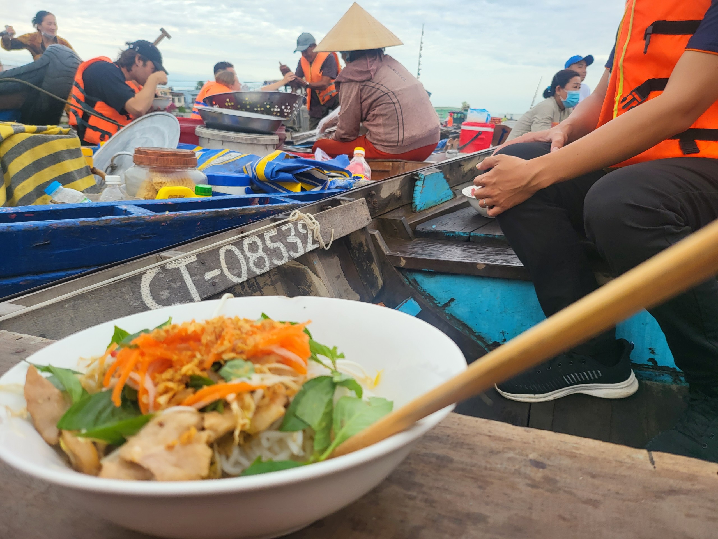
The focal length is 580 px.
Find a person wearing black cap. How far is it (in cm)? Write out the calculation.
Pixel: (115, 90)
Edges: (75, 128), (159, 50)
Apparent size = √((159 − 75)² + (128 − 50)²) = 115 px
Real size ≈ 70.0 cm
Depth = focal length × real size ÷ apparent size = 580 × 70.0 ÷ 115 = 353.0 cm
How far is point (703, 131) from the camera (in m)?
1.329
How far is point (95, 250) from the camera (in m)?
1.528
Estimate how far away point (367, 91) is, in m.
3.070
